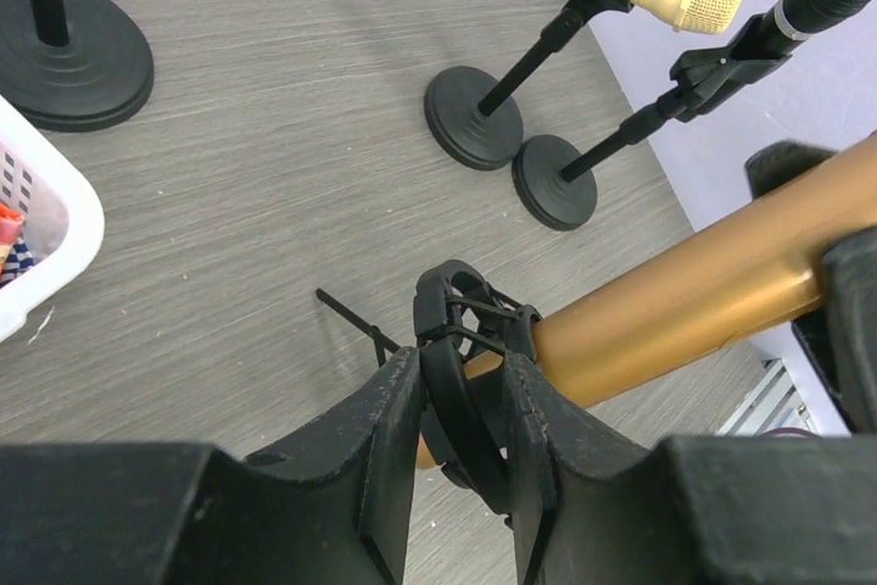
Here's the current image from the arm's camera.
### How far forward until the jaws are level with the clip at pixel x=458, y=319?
14 mm.

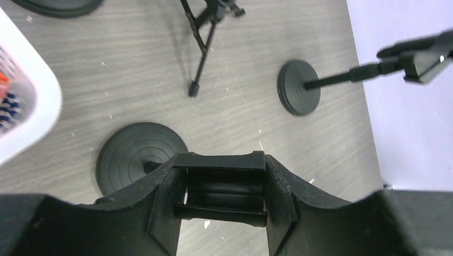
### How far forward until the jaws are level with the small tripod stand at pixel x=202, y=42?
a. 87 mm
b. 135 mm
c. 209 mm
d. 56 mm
c

